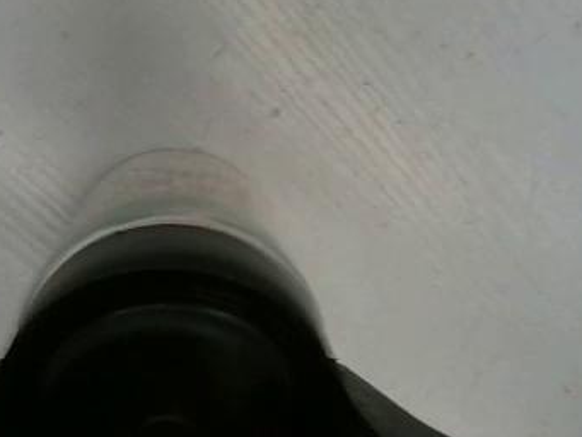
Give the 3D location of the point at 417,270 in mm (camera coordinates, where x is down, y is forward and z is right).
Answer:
(17, 224, 40)

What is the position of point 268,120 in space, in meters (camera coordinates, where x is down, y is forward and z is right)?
(-0.029, 0.205, -0.007)

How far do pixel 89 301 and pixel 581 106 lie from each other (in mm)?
168

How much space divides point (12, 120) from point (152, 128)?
0.042 meters

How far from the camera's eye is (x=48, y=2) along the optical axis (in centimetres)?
18.7

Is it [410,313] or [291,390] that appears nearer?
[291,390]

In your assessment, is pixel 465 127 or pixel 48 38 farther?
pixel 465 127

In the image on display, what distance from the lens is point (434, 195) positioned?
218mm

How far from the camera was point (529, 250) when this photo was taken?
8.97 inches

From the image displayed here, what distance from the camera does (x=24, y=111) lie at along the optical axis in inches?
7.61

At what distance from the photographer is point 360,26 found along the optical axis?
0.203 metres

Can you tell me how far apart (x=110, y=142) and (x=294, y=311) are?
0.340 feet

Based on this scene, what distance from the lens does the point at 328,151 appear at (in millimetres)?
210

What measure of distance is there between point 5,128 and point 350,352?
0.433 feet

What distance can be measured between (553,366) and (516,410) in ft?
0.066

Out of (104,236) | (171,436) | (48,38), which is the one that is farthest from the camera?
(48,38)

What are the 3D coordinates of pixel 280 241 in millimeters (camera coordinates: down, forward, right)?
(8, 214, -4)

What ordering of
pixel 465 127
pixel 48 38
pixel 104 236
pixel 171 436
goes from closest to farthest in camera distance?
pixel 171 436, pixel 104 236, pixel 48 38, pixel 465 127

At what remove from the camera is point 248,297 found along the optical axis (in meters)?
0.114

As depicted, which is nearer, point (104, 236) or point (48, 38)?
point (104, 236)

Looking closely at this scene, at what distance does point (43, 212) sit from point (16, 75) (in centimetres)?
4.1

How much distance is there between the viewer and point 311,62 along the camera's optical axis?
203mm

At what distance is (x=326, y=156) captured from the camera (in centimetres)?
21.0
